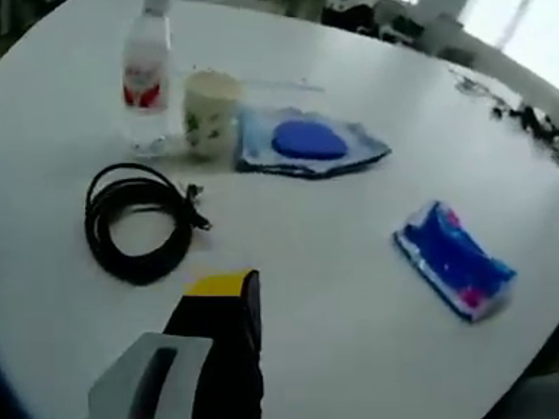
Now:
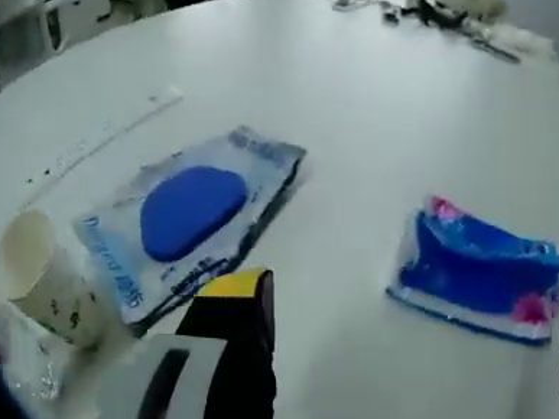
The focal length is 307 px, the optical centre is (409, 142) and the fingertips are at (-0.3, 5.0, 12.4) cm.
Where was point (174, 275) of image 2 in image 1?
[282, 160]
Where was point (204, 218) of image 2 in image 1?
[313, 148]
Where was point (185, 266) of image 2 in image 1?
[291, 161]
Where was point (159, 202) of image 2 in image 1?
[292, 127]
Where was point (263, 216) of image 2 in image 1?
[348, 167]
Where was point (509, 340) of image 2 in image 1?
[448, 304]
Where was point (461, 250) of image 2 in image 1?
[450, 234]
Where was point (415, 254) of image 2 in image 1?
[420, 222]
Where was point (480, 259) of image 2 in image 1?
[458, 244]
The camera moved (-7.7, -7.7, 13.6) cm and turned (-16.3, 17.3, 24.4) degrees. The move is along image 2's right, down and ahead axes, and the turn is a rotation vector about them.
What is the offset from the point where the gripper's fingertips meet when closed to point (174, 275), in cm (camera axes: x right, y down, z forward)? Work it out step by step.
Same point in image 1: (282, 160)
Lens distortion: too large to triangulate
Depth by eye ≈ 15.2 cm
Right of the camera ≈ -16.5 cm
Down from the camera ≈ 9.3 cm
From the fingertips = (right, down, depth) - fingertips = (-16.5, 9.3, 15.2) - (-0.3, 5.0, 12.4) = (-16.2, 4.3, 2.8) cm
Is that point where the fingertips would close? no
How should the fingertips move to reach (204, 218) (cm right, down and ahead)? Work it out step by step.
Same point in image 1: (313, 148)
Lens distortion: too large to triangulate
Depth by eye ≈ 19.6 cm
Right of the camera ≈ -16.1 cm
Down from the camera ≈ 6.0 cm
From the fingertips = (right, down, depth) - fingertips = (-16.1, 6.0, 19.6) - (-0.3, 5.0, 12.4) = (-15.8, 1.0, 7.2) cm
Is that point where the fingertips would close? no
